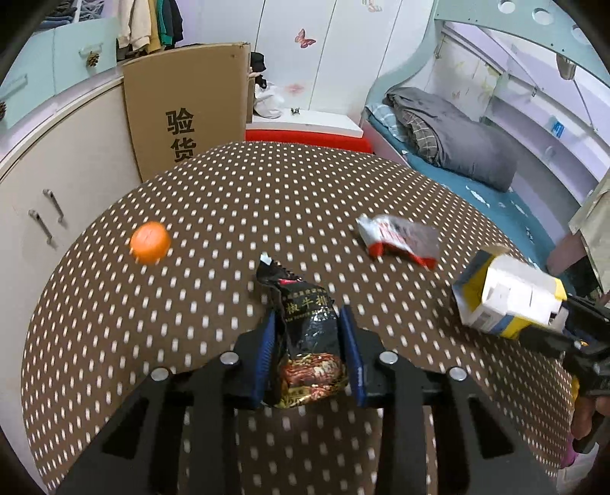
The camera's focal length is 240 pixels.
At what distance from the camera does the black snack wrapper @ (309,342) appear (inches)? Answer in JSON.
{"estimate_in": 3.7}
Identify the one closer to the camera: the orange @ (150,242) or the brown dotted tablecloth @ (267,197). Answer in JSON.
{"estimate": "orange"}
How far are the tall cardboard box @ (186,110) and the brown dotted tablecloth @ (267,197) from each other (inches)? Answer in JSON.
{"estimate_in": 28.6}
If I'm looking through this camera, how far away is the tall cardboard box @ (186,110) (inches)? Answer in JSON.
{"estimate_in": 24.5}
